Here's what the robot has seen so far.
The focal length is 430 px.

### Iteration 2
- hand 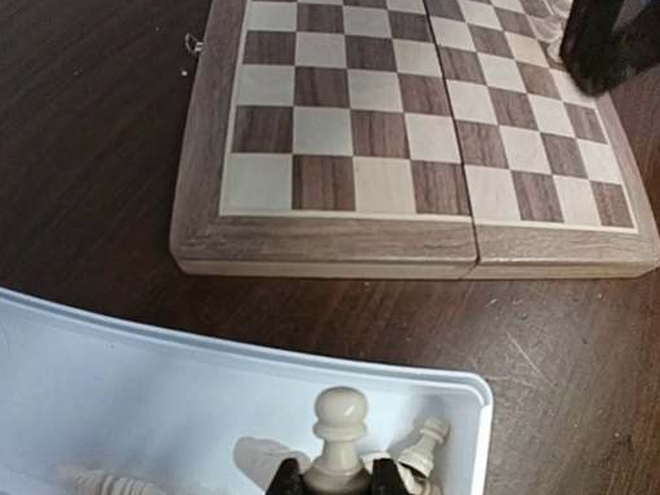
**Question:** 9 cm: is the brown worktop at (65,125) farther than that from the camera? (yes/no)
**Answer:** Yes

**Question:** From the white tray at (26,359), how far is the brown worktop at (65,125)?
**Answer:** The distance is about 14.1 cm.


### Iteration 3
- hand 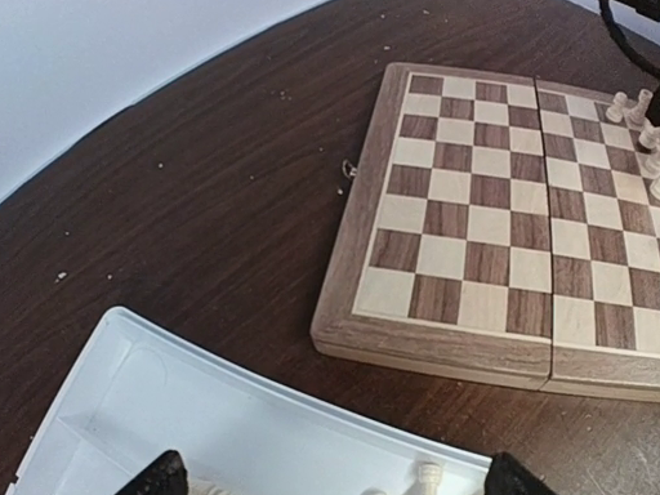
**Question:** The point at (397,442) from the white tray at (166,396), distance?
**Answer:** About 14.9 cm.


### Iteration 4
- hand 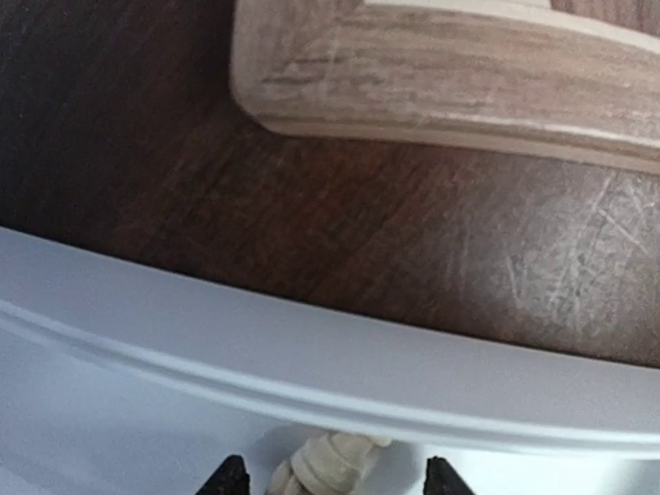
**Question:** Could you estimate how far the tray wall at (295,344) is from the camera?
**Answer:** I'd estimate 7.1 cm.

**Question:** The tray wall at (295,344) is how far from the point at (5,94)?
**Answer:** Approximately 10.6 cm.

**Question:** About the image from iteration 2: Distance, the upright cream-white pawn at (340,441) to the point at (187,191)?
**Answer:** It's about 14.6 cm.


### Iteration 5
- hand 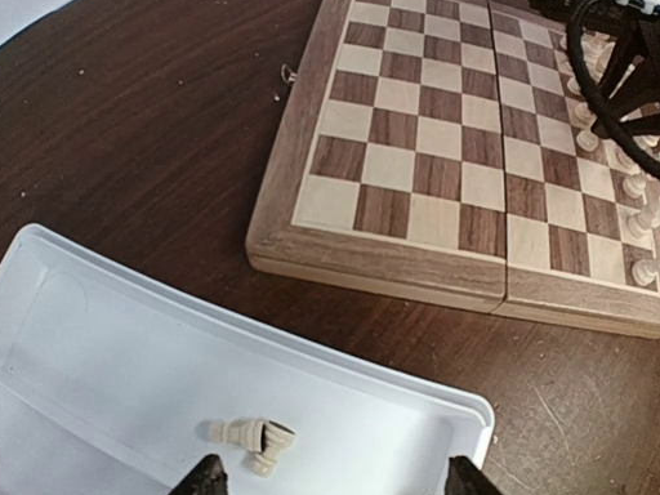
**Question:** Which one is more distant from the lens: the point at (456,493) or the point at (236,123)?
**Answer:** It would be the point at (236,123).

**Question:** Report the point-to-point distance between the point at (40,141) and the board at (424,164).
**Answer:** Approximately 28.5 cm.

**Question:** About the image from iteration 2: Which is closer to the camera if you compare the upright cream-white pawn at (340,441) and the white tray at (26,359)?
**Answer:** The upright cream-white pawn sits closer.

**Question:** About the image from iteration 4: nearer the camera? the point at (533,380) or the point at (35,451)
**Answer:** The point at (533,380), by the look of it.

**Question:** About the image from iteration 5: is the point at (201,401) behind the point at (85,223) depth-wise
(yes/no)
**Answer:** No

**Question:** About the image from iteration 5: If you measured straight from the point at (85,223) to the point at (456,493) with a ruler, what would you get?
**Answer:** It's about 26.3 cm.

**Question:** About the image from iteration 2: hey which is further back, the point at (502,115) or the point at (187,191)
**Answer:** The farther one is the point at (502,115).

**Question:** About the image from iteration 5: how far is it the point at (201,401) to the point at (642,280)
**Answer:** That's roughly 27.4 cm.

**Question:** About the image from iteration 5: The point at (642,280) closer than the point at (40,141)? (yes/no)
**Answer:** Yes

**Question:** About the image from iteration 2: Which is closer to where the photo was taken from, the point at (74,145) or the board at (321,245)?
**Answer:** That's the board at (321,245).

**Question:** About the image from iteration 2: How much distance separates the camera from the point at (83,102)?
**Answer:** It's 23.5 cm away.

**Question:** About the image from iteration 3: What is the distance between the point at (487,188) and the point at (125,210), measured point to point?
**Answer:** 30.5 cm or so.

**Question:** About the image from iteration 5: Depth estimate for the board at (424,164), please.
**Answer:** Approximately 25.4 cm.

